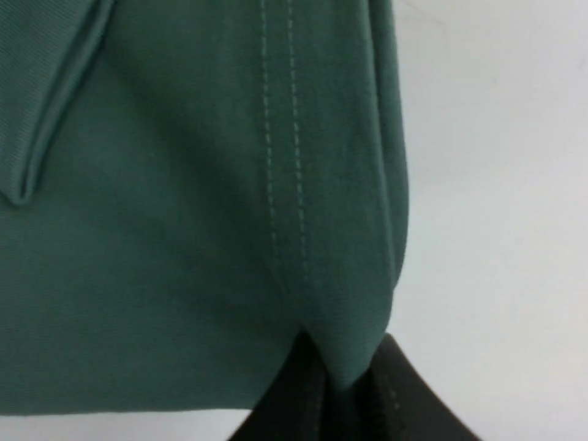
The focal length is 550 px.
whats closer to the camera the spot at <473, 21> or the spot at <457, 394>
spot at <473, 21>

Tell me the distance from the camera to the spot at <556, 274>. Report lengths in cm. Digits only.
17.2

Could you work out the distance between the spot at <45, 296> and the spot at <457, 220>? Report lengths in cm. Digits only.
12.9

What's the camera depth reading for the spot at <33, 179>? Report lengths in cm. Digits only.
17.2

